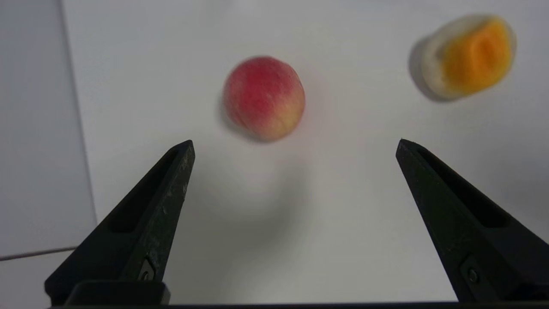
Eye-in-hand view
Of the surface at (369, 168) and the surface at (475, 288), the surface at (475, 288) is higher.
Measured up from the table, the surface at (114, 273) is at 0.21 meters.
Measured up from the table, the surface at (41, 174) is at 0.06 meters.
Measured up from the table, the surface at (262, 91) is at 0.07 meters.
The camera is 0.26 meters above the table.
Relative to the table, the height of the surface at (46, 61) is 0.04 meters.
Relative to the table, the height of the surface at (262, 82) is 0.07 meters.
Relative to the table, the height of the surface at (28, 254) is 0.07 meters.
